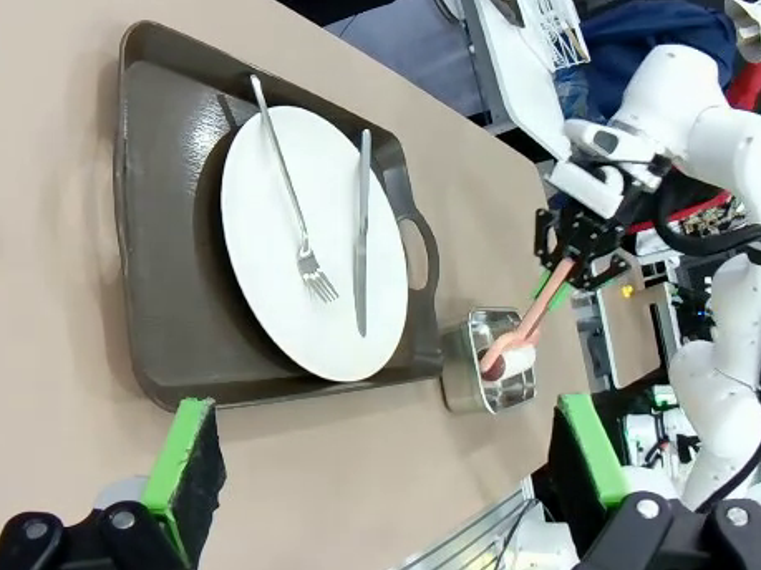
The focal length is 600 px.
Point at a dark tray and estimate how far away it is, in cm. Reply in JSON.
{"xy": [198, 338], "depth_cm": 41.1}
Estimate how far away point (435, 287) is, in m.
0.684
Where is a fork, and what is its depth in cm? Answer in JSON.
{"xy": [319, 284], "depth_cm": 52.4}
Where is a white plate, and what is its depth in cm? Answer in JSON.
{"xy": [310, 330], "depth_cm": 50.1}
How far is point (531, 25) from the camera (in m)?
1.686
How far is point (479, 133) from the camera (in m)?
1.047
